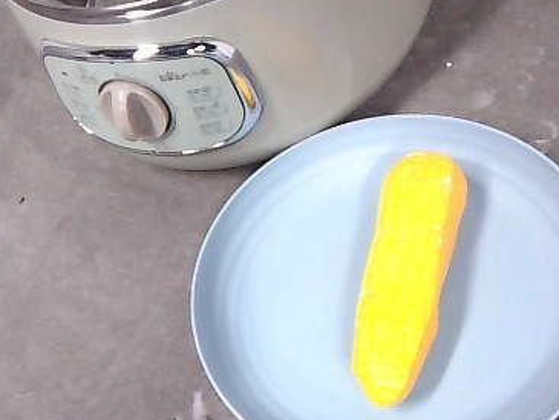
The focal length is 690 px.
From this photo, how wide is the corn in cm? No need to be exact. -> 3
What's the z-distance of the light-blue plate from the camera in cm? No need to be exact. -> 33
How big is the corn along its longest side in cm? No need to be exact. -> 13
